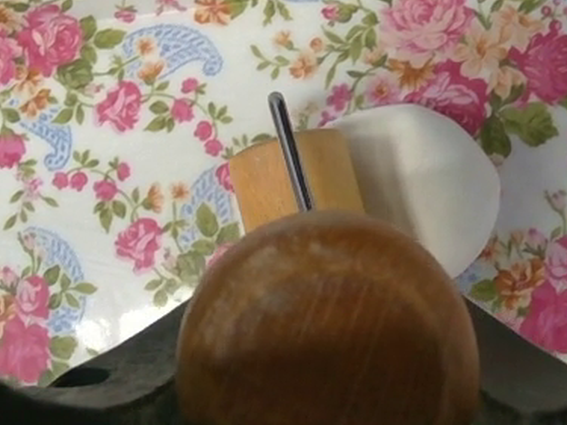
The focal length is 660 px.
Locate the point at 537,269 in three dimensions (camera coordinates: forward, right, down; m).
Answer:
(0.231, 0.092, 0.021)

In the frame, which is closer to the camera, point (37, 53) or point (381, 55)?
point (381, 55)

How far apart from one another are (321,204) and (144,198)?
0.09 metres

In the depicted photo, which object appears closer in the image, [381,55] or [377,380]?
[377,380]

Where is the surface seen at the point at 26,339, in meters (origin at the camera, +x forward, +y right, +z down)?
(0.268, -0.100, 0.049)

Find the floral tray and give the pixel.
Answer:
[64, 108]

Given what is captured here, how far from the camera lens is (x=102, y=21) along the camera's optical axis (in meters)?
0.26

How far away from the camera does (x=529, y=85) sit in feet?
0.76

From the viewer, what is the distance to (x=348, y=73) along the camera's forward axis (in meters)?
0.24

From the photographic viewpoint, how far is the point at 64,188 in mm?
264

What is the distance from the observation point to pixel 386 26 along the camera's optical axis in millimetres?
240

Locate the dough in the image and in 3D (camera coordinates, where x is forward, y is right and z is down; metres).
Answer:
(436, 183), at (0.226, 0.054, -0.010)

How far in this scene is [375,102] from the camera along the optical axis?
24.0cm

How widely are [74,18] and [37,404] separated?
0.796 feet

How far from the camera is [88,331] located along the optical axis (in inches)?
10.34

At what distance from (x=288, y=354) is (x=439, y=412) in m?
0.02

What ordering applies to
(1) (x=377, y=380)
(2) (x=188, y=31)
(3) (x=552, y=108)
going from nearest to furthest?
(1) (x=377, y=380) < (3) (x=552, y=108) < (2) (x=188, y=31)

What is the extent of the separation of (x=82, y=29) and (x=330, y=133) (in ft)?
0.39

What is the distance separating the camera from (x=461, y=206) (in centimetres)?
22.6

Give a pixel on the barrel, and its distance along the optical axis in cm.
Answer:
(281, 186), 19.7 cm
